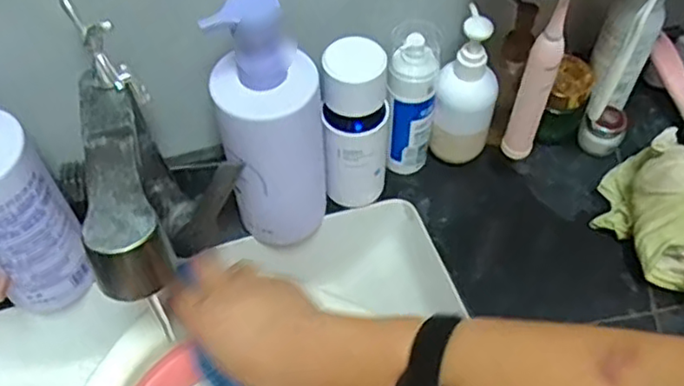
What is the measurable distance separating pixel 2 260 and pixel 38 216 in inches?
1.83

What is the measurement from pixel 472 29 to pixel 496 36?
6.0 cm

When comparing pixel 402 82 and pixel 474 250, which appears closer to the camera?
pixel 402 82

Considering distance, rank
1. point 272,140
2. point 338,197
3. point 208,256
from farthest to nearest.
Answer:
point 338,197, point 208,256, point 272,140

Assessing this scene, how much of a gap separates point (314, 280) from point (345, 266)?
3.7 cm

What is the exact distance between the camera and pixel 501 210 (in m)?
0.650

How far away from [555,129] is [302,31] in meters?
0.273

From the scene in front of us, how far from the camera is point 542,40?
490 millimetres

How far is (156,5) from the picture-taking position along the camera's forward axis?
61.5 centimetres

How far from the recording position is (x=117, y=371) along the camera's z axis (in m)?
0.461

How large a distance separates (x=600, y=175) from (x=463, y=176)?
0.447 ft

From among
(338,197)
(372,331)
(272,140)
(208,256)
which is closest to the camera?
(372,331)

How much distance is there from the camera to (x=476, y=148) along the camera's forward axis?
631mm

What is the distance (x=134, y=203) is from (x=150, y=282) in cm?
4.6

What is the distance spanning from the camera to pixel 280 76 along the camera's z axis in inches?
18.87

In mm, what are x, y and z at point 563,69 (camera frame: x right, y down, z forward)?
(213, -119, 626)

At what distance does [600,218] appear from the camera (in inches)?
23.69

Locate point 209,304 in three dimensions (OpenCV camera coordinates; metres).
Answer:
(-0.092, 0.077, 0.452)

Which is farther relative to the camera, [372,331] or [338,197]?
[338,197]

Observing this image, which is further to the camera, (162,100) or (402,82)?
(162,100)

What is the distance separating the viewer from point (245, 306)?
444 millimetres

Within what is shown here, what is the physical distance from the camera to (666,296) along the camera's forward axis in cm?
56.0

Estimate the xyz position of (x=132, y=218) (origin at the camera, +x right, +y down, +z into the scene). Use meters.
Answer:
(-0.115, 0.014, 0.357)
